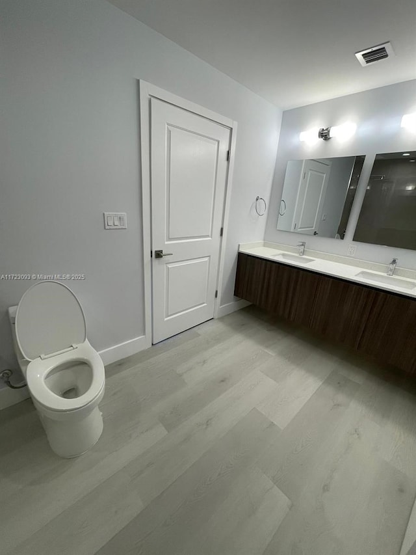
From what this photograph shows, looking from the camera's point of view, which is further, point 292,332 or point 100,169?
point 292,332

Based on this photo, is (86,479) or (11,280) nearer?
(86,479)

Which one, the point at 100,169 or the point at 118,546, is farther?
the point at 100,169

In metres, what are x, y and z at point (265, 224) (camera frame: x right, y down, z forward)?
(0.73, -0.68, 2.78)

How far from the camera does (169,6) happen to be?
46.8 inches

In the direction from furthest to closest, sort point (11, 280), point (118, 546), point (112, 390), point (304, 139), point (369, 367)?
point (304, 139), point (369, 367), point (112, 390), point (11, 280), point (118, 546)

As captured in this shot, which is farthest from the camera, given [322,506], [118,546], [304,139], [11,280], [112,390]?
[304,139]

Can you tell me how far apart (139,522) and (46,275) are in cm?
135

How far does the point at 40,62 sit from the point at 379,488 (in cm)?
275

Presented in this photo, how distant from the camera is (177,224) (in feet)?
6.14

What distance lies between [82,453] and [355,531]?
4.44 feet

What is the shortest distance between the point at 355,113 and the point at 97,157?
224cm

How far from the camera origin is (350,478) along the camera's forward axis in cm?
115

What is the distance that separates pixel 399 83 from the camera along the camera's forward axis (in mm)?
1730

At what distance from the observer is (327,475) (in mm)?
1153

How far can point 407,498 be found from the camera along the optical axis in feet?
3.54

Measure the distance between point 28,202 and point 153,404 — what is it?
1446mm

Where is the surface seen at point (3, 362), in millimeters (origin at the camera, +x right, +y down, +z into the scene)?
(-1256, 519, 1340)

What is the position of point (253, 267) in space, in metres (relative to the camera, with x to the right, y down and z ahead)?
(0.50, -0.12, 2.42)

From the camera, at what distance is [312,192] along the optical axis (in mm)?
2361

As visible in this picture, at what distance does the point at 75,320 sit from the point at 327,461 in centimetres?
170

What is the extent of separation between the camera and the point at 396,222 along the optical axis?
1.87 metres

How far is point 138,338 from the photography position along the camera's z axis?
1.92 metres
